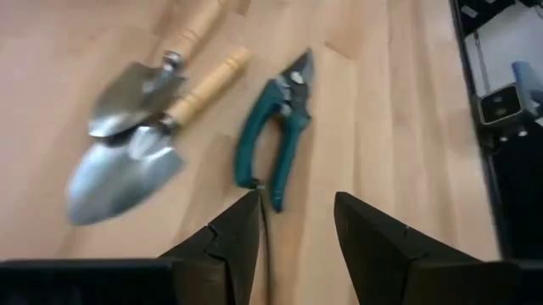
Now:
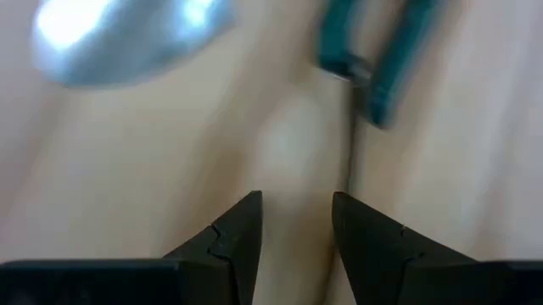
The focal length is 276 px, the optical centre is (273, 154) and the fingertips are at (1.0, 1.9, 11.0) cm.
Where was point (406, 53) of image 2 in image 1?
[286, 169]
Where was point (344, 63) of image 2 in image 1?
[251, 182]
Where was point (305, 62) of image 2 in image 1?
[228, 184]
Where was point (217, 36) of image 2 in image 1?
[173, 176]
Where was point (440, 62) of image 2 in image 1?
[307, 168]
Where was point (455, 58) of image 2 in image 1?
[316, 164]
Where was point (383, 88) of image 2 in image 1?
[277, 192]
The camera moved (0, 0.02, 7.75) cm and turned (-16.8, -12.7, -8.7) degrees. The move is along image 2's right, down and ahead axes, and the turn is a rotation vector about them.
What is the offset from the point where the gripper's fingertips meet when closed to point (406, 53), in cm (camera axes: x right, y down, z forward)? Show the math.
In image 1: (286, 169)
Lens distortion: small
Without the rotation = (286, 169) rotated by (16.8, 12.7, 8.7) degrees = (354, 93)
Parallax in x = 354 - 406 = -52 px
Pixels from centre = 354 - 273 = 81 px
Depth = (focal length · move right - pixels from centre · move ahead) / parallax = (276 · 0 - 81 · 7.75) / (-52) = (0 - 627.75) / (-52) = -627.75 / (-52) = 12.1 cm
Right of the camera = (x - centre x) · depth / focal length = (406 - 273) · 12.1 / 276 = 5.8 cm
Down from the camera = (y - centre y) · depth / focal length = (53 - 154) · 12.1 / 276 = -4.4 cm
Offset = (right, down, depth) - fingertips = (5.8, -4.4, 12.1) - (1.0, 1.9, 11.0) = (4.8, -6.3, 1.1) cm
Between the fingers? no
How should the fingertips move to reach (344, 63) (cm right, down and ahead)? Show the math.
In image 1: (251, 182)
Lens distortion: small
Without the rotation = (251, 182) rotated by (16.8, 12.7, 8.7) degrees = (315, 101)
Parallax in y = 101 - 63 = 38 px
Pixels from centre = 101 - 154 = -53 px
Depth = (focal length · move down - pixels from centre · move ahead) / parallax = (276 · 0.02 - (-53) · 7.75) / 38 = (5.52 - (-410.75)) / 38 = 416.27 / 38 = 11.0 cm
Right of the camera = (x - centre x) · depth / focal length = (344 - 273) · 11.0 / 276 = 2.8 cm
Down from the camera = (y - centre y) · depth / focal length = (63 - 154) · 11.0 / 276 = -3.6 cm
Offset = (right, down, depth) - fingertips = (2.8, -3.6, 11.0) - (1.0, 1.9, 11.0) = (1.8, -5.5, 0.0) cm
Between the fingers? no
